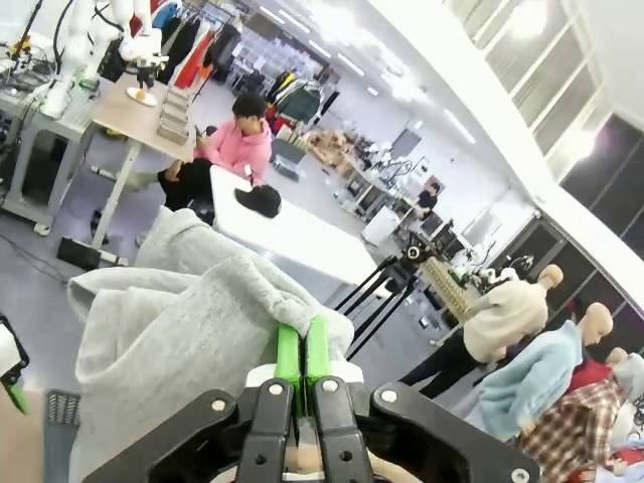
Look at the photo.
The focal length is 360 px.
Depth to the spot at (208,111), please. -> 5.11 m
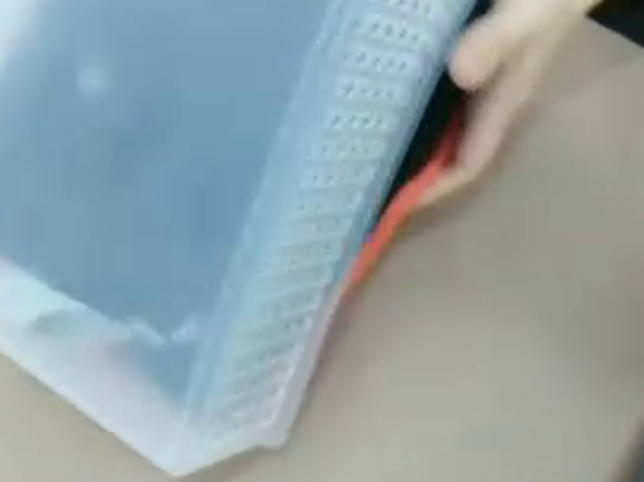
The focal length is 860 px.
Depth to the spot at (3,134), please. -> 0.36 m
